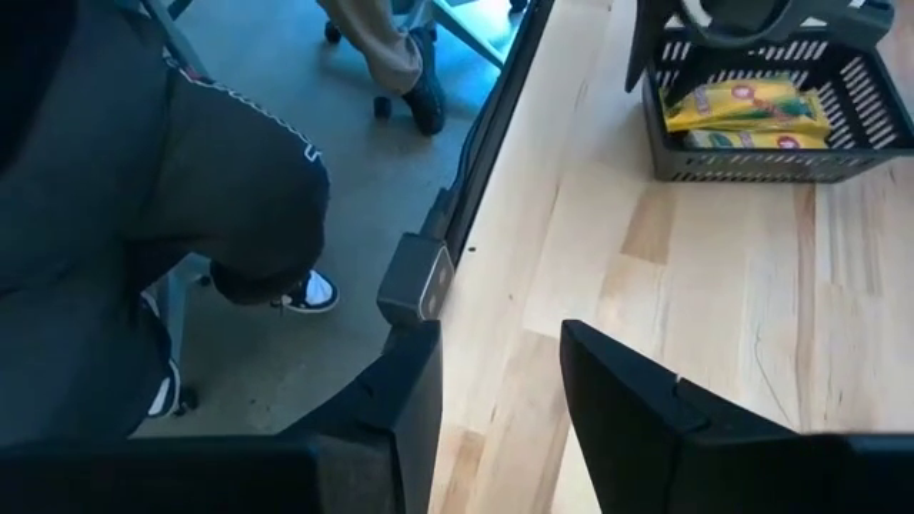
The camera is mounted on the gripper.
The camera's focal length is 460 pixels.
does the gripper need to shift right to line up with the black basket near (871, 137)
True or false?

True.

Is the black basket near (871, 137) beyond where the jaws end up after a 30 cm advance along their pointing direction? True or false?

False.

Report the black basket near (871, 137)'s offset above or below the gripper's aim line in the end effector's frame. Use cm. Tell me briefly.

Looks like 2.2 cm up.

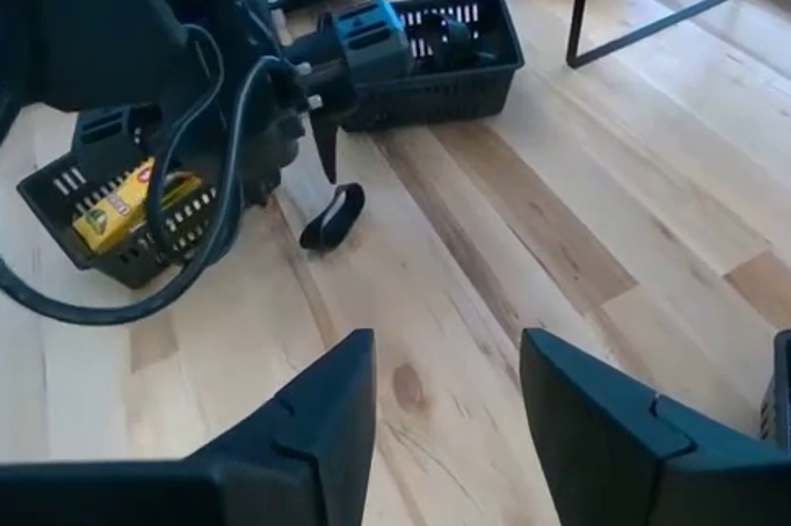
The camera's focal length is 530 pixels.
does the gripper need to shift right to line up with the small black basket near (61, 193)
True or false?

False.

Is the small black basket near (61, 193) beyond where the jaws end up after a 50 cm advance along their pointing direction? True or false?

False.

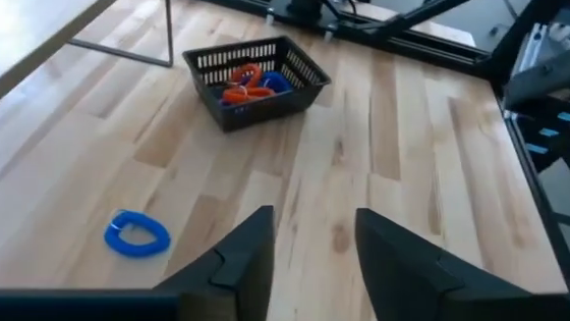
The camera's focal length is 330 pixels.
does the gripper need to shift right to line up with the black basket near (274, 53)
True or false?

False.

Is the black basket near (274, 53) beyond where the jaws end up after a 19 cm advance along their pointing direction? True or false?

True.

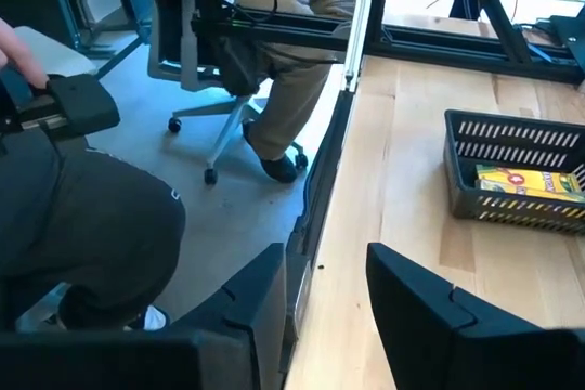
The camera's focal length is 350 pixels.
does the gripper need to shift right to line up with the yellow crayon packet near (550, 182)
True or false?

True.

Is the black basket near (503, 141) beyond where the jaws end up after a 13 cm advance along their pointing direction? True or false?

True.

